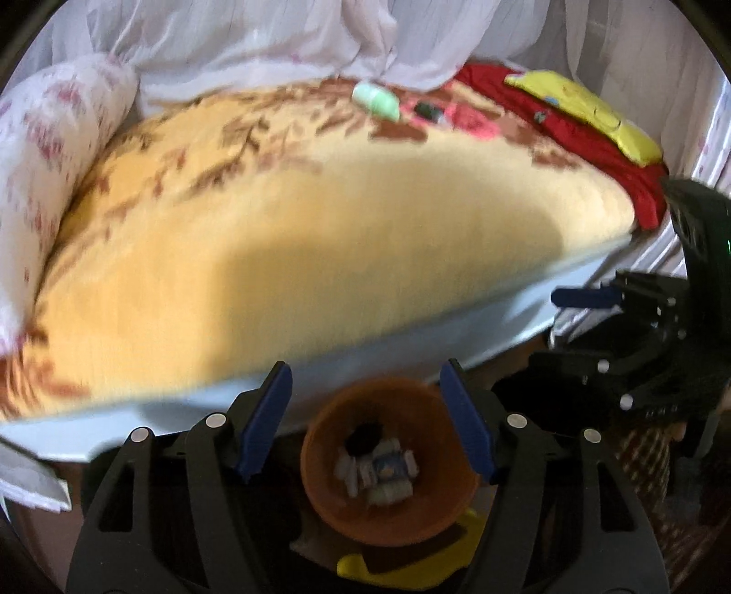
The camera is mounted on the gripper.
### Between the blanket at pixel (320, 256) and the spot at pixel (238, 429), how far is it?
0.121 m

